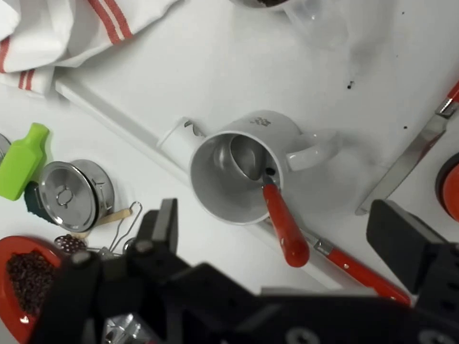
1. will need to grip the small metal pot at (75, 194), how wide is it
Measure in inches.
approx. 4.0 inches
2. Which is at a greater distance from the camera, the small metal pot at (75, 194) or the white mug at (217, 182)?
the small metal pot
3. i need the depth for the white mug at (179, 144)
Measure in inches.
approx. 14.4 inches
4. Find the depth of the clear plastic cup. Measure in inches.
approx. 12.1 inches
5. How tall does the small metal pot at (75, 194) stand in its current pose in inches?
approx. 1.7 inches
